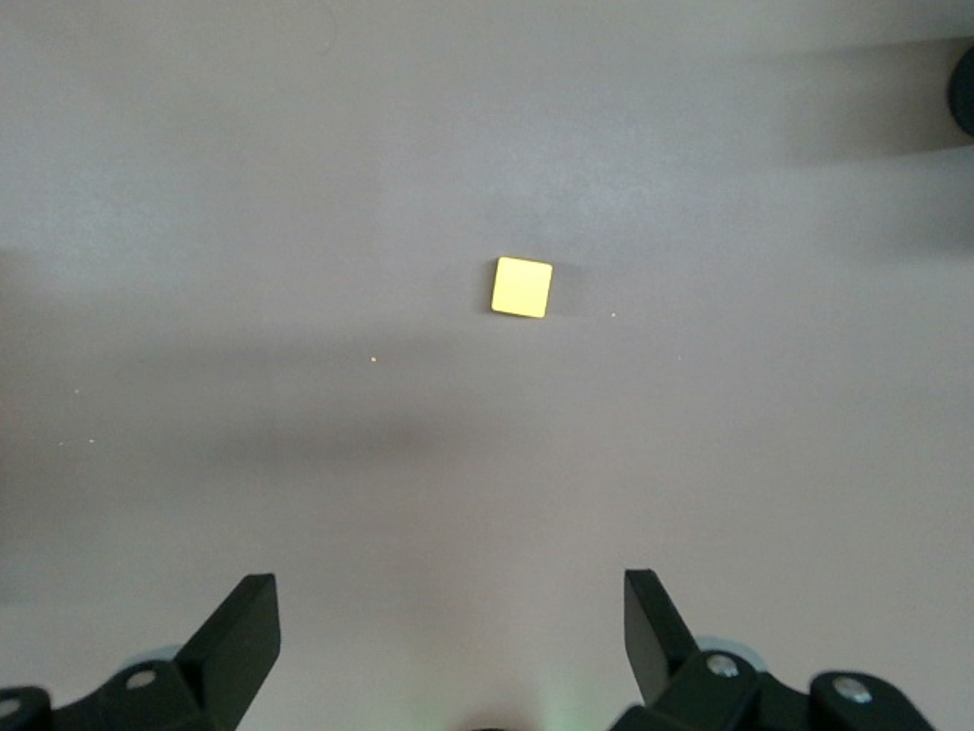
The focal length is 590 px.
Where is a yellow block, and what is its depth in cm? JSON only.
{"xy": [522, 282], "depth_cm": 55.1}
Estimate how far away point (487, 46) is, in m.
0.54
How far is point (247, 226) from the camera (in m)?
0.57
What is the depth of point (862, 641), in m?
0.66
